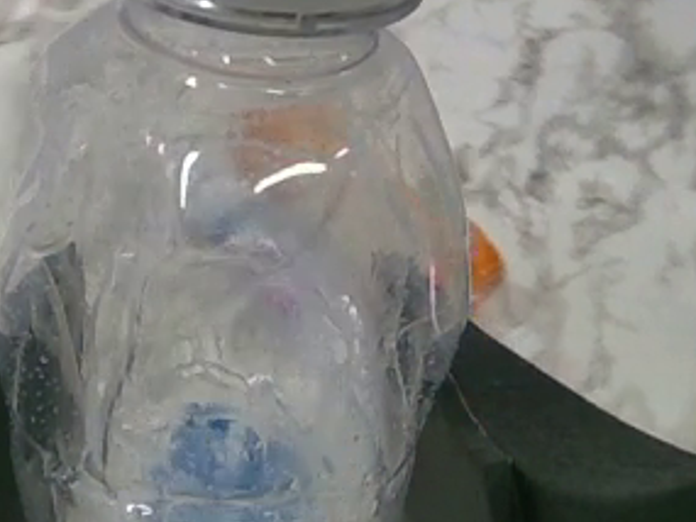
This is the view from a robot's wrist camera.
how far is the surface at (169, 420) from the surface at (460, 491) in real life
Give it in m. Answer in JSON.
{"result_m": 0.027}
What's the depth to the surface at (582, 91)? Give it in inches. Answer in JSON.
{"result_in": 27.2}
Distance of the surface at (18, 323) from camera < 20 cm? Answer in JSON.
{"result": true}
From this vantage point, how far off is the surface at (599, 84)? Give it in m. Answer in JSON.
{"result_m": 0.699}
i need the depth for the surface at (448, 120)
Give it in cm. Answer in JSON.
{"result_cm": 64.4}
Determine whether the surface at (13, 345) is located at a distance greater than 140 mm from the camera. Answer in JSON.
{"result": false}
